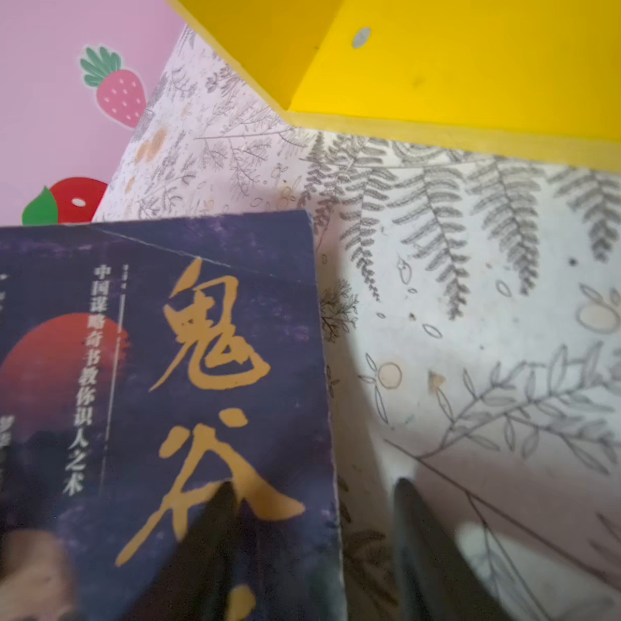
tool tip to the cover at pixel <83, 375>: 0.08m
